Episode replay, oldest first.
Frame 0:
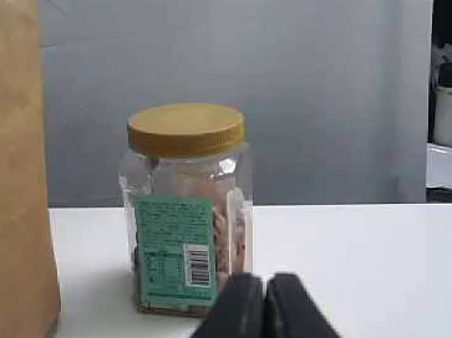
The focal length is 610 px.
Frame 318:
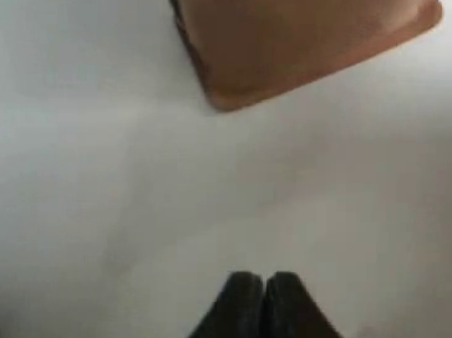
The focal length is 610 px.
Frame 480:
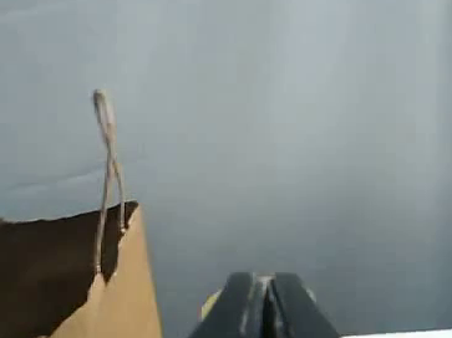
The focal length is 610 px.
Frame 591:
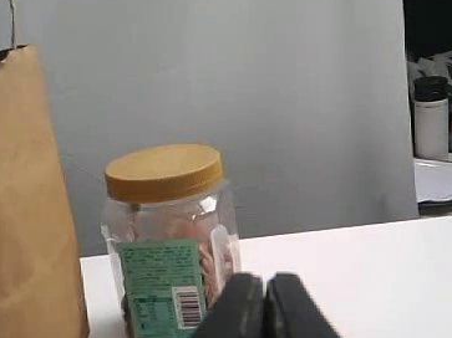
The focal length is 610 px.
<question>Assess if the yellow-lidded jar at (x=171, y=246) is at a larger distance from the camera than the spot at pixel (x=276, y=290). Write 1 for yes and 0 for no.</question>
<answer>1</answer>
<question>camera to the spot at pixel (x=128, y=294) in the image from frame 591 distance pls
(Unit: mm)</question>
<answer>497</answer>
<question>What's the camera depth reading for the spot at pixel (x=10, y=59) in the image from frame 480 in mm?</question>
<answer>903</answer>
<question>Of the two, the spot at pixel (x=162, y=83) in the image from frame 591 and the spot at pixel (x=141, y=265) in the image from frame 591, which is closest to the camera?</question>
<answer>spot at pixel (x=141, y=265) in the image from frame 591</answer>
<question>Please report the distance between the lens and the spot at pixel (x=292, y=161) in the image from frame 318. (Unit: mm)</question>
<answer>286</answer>
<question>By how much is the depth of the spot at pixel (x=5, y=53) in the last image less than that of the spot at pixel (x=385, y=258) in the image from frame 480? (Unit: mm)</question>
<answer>507</answer>
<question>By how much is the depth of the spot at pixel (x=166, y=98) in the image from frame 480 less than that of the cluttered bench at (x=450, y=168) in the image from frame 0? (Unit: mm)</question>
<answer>256</answer>
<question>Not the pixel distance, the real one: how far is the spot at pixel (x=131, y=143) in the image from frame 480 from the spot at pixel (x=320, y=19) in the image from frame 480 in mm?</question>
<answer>327</answer>
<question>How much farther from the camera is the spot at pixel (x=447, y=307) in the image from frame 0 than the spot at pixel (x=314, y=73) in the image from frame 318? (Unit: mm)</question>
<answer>208</answer>
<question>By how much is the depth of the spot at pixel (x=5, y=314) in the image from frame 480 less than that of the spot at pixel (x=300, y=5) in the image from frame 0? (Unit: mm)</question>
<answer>338</answer>
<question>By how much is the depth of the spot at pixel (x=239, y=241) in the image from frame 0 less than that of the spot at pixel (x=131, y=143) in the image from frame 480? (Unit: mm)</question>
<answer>406</answer>
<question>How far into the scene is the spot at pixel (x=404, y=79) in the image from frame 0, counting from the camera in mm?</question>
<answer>847</answer>
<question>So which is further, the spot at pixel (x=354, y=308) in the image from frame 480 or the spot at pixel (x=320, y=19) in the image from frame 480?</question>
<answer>spot at pixel (x=354, y=308) in the image from frame 480</answer>
